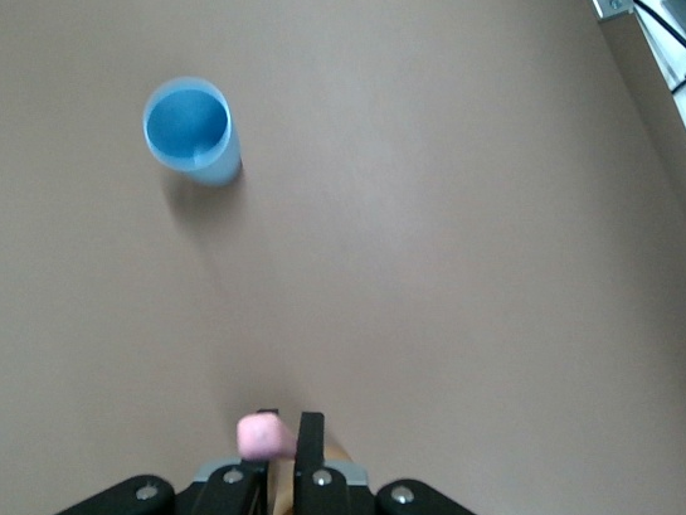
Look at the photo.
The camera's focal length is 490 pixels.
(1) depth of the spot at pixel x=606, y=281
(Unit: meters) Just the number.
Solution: 0.52
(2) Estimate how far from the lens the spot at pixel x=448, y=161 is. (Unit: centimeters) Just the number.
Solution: 53
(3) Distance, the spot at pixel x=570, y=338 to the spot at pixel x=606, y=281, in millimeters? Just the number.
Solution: 71
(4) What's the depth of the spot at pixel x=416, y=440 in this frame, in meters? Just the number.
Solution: 0.50
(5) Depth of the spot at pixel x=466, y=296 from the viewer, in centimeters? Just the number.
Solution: 51
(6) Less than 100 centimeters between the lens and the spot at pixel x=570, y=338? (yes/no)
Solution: Yes
